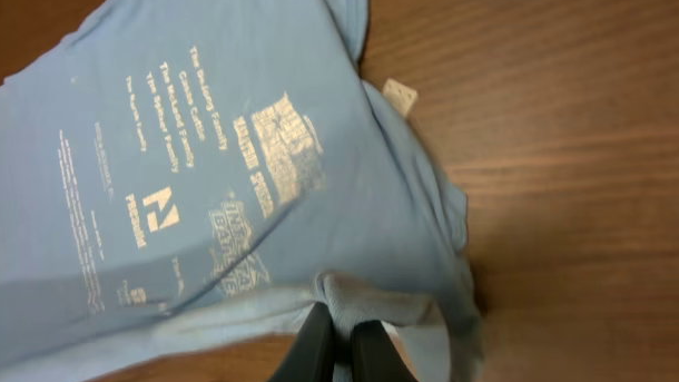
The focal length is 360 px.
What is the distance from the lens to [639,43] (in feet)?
0.71

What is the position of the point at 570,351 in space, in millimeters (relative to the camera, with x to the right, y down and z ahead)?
(147, 102, 228)

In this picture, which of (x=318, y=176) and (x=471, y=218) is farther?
(x=318, y=176)

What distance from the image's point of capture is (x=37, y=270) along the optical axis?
43.5 cm

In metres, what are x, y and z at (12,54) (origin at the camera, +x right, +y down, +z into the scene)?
(-0.428, -0.180, 0.470)

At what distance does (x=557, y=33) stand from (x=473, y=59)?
53 millimetres

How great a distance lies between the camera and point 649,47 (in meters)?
0.21

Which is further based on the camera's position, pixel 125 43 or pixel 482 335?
pixel 125 43

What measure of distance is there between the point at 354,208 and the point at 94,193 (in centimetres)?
30.8

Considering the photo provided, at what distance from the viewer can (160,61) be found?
1.207ft

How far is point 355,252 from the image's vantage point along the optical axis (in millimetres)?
283

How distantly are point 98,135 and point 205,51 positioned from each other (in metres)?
0.17

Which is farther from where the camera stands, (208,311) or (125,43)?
(125,43)

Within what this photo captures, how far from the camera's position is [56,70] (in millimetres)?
434

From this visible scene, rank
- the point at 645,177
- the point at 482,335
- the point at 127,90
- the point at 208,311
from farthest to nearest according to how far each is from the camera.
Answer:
the point at 127,90
the point at 208,311
the point at 482,335
the point at 645,177

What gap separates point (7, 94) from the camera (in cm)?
47.1

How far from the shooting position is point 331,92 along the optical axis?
0.29m

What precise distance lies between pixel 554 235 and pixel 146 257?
1.196ft

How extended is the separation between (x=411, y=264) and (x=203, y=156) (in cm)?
21.7

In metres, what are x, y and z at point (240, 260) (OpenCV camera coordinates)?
(-0.088, 0.062, 0.324)

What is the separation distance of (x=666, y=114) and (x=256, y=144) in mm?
290

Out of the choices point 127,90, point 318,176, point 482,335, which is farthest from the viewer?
point 127,90

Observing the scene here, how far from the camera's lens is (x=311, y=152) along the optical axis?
300mm
